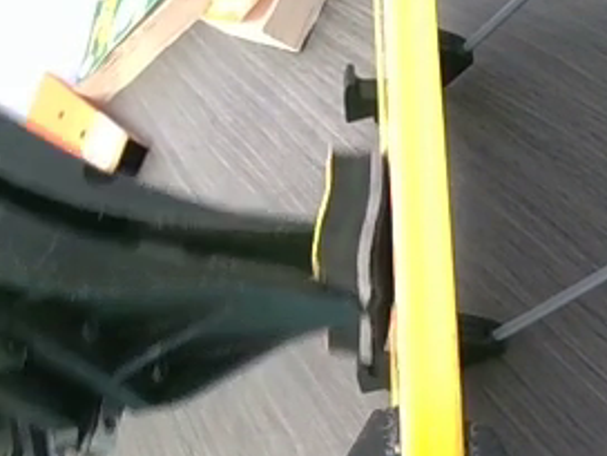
Depth comparison of the spot at (565, 434) and the spot at (76, 260): the farther is the spot at (565, 434).
In this photo, of the spot at (30, 441) and the spot at (351, 343), the more distant one is the spot at (30, 441).
The estimated depth of the spot at (244, 90) from the camera is 644 mm.
The z-distance from the camera to the spot at (59, 235) is 254 mm.
